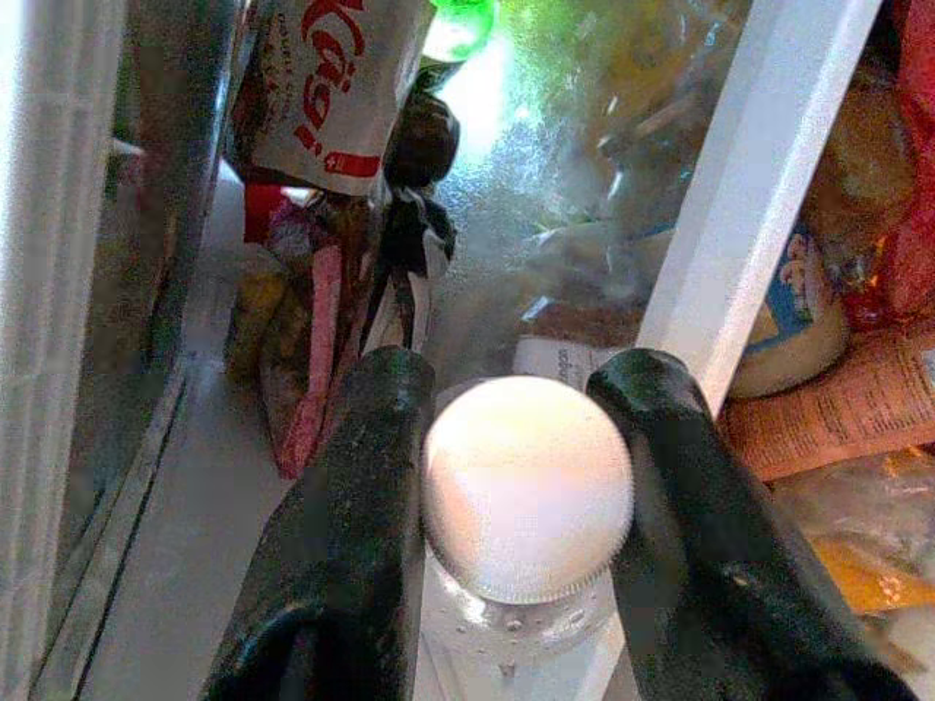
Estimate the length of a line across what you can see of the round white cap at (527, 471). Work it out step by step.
True size ≈ 2.9 cm
Edge pixels: (527, 377), (527, 602)
Size in pixels = 602 - 377 = 225 px
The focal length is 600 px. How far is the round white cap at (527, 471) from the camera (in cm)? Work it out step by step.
Depth = focal length · true size / size in pixels = 600 · 2.9 / 225 = 7.7 cm
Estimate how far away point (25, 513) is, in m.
0.115
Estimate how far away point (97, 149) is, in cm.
10.1
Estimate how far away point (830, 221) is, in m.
0.244
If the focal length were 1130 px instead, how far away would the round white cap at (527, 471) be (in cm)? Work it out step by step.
Depth = focal length · true size / size in pixels = 1130 · 2.9 / 225 = 14.6 cm
